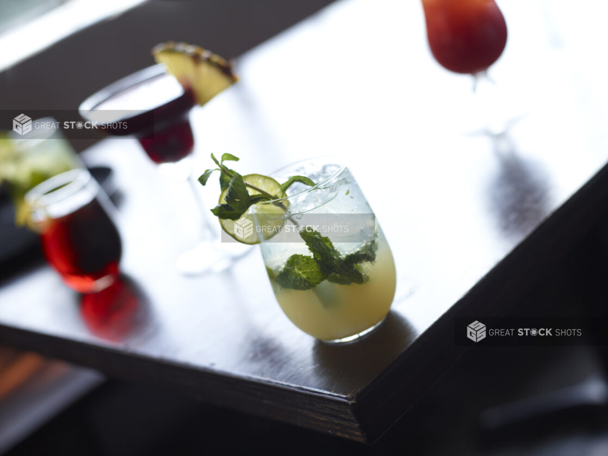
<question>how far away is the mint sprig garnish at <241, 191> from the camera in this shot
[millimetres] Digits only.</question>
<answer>609</answer>
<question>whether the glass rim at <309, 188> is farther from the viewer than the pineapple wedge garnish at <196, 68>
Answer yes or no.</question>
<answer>No.</answer>
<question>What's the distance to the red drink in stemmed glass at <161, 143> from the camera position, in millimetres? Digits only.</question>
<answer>863</answer>
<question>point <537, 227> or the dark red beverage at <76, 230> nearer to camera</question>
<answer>point <537, 227></answer>
